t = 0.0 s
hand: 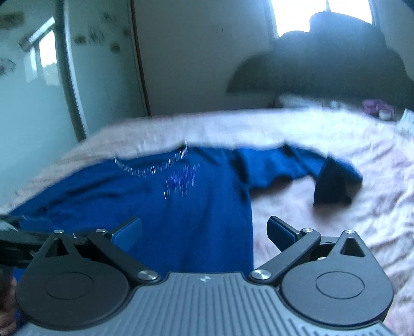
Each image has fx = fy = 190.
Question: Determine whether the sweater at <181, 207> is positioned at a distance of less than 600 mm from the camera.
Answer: Yes

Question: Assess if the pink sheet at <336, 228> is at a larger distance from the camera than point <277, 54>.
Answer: No

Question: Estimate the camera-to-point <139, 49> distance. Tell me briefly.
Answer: The camera is 1378 mm from point <139, 49>.

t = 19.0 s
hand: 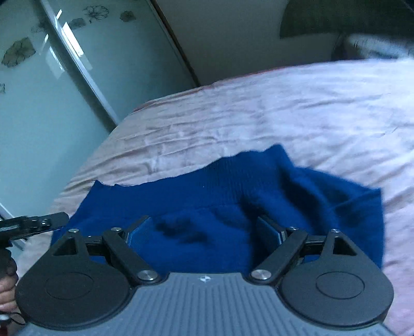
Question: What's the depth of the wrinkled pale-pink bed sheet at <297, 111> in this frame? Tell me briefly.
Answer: The camera is 263 mm from the wrinkled pale-pink bed sheet at <297, 111>.

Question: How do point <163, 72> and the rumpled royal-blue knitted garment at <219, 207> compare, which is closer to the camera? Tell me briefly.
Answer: It looks like the rumpled royal-blue knitted garment at <219, 207> is nearer.

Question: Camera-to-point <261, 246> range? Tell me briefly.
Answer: Estimated at 136 mm.

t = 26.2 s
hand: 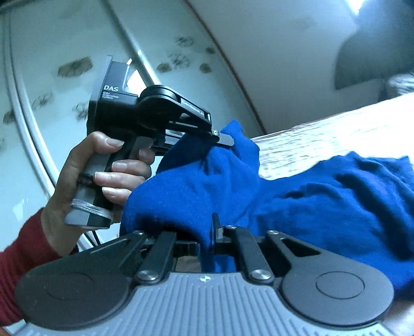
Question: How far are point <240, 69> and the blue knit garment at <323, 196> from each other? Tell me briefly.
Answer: My estimate is 1565 mm.

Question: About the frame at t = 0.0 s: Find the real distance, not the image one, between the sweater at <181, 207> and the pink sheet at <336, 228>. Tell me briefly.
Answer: Somewhere around 214 mm.

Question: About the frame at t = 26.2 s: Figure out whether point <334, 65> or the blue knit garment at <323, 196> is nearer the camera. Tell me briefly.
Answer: It's the blue knit garment at <323, 196>.

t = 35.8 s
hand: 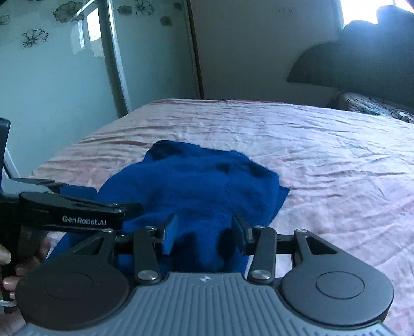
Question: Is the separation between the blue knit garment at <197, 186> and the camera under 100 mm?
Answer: No

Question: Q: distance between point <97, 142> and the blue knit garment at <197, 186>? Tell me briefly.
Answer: approx 406 mm

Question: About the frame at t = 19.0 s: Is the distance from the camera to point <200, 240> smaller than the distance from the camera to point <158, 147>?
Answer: Yes

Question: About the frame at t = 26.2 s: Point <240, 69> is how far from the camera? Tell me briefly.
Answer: Estimated at 1468 mm.

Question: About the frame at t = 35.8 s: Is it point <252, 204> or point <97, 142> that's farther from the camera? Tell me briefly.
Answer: Point <97, 142>, it's more distant.

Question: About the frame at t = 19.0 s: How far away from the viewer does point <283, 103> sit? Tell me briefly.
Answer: The depth is 295 mm.

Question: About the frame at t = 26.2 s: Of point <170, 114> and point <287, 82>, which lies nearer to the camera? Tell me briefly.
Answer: Should be point <170, 114>.

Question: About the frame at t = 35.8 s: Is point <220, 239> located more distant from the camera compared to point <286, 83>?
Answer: No

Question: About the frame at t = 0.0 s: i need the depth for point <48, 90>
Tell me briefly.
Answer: It's about 687 mm away.

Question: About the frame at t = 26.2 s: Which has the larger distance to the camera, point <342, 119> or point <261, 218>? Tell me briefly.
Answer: The farther one is point <342, 119>.

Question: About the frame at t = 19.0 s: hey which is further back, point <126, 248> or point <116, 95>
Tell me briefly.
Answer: Probably point <116, 95>.

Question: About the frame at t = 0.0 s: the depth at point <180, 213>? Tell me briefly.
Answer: About 256 mm.

